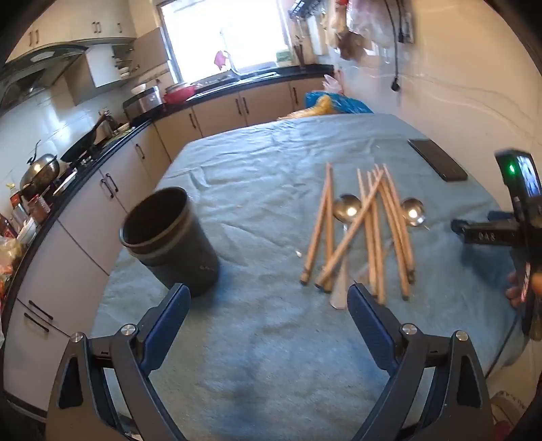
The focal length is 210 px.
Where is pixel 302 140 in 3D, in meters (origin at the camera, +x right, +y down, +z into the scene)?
(0.078, -0.203, 0.454)

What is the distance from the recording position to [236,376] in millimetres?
137

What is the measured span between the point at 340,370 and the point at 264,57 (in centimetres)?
225.0

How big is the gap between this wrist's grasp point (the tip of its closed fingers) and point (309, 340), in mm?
71

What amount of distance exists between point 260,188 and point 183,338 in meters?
0.249

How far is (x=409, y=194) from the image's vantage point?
258 millimetres

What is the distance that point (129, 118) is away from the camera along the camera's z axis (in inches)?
49.42

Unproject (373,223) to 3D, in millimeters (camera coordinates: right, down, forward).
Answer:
(124, -4, 228)

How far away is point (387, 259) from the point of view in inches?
7.58

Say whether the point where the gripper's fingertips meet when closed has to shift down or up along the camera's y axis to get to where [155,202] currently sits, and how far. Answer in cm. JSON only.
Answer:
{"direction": "up", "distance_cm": 6.2}

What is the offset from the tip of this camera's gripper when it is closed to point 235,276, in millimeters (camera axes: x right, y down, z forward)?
(-36, 19, 88)

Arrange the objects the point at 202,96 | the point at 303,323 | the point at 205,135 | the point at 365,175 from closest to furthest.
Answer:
the point at 303,323 < the point at 365,175 < the point at 202,96 < the point at 205,135

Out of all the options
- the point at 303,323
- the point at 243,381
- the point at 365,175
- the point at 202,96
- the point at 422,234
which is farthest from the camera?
the point at 202,96

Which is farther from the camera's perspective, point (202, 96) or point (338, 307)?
point (202, 96)

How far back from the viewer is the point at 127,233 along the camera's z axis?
176 millimetres

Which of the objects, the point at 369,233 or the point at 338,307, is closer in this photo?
the point at 338,307

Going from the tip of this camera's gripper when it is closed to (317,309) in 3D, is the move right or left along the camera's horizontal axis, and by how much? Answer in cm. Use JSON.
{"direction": "right", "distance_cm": 4.4}

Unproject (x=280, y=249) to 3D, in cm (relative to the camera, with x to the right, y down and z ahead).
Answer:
(1.3, 2.5, 23.4)

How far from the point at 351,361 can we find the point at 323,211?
0.180m

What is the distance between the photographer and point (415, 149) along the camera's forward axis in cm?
34.9

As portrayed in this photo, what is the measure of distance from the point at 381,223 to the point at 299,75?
142.6cm

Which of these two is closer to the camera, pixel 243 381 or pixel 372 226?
pixel 243 381

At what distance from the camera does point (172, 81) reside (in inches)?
60.37

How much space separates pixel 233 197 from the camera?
33.4 cm

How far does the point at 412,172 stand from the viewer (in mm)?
296

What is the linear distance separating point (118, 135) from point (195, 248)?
1.604 m

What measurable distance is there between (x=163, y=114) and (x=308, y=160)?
5.008 feet
